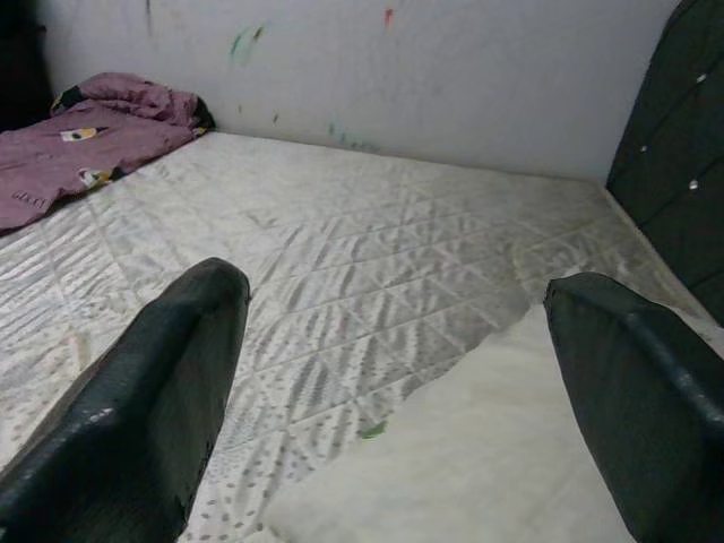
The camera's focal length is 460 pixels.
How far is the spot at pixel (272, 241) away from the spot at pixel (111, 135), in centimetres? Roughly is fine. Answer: approximately 72 cm
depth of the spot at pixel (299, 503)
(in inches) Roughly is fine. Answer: approximately 15 in
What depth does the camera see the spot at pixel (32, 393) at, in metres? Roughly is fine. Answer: approximately 0.56 m
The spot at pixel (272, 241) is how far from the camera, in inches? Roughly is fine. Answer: approximately 36 in
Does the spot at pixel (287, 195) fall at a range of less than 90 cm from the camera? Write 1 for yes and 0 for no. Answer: 0
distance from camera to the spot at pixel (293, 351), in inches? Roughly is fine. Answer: approximately 26 in
